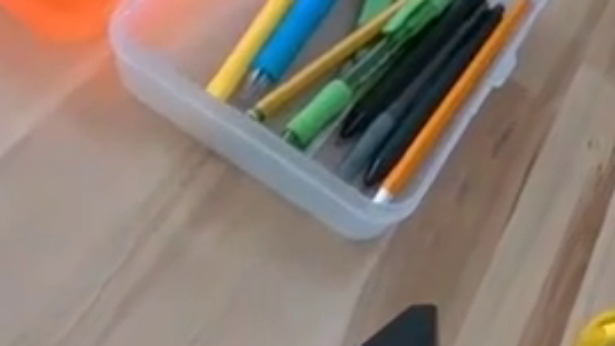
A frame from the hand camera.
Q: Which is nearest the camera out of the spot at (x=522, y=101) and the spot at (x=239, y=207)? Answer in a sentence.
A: Out of the spot at (x=522, y=101) and the spot at (x=239, y=207), closest to the camera is the spot at (x=239, y=207).
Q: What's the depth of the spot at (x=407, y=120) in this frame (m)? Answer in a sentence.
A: Measured from the camera, the spot at (x=407, y=120) is 0.333 m away.
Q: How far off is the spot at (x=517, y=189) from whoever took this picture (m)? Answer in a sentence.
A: The camera is separated from the spot at (x=517, y=189) by 0.346 m.
